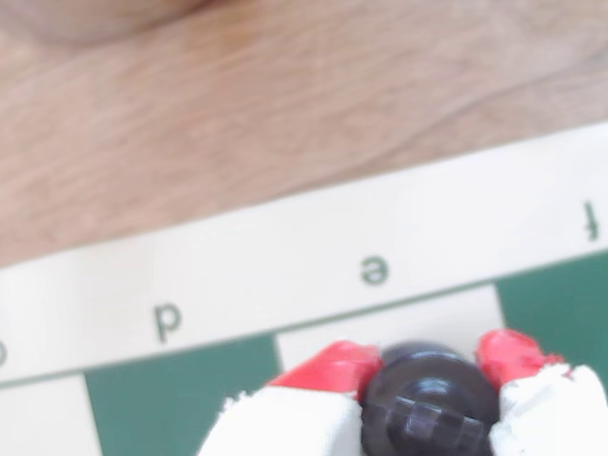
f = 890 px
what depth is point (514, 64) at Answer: Somewhere near 154 millimetres.
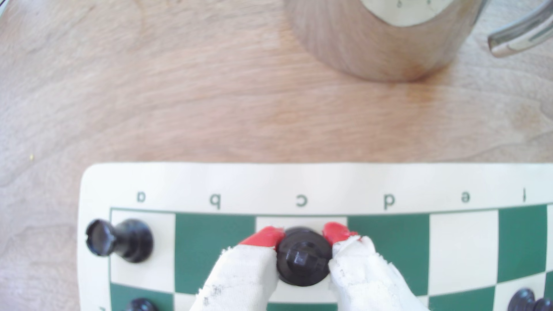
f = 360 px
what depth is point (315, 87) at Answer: Somewhere near 164 millimetres.
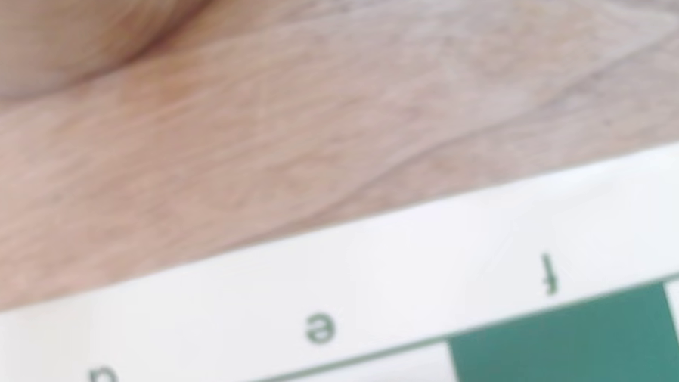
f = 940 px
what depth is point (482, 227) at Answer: Somewhere near 152 millimetres.
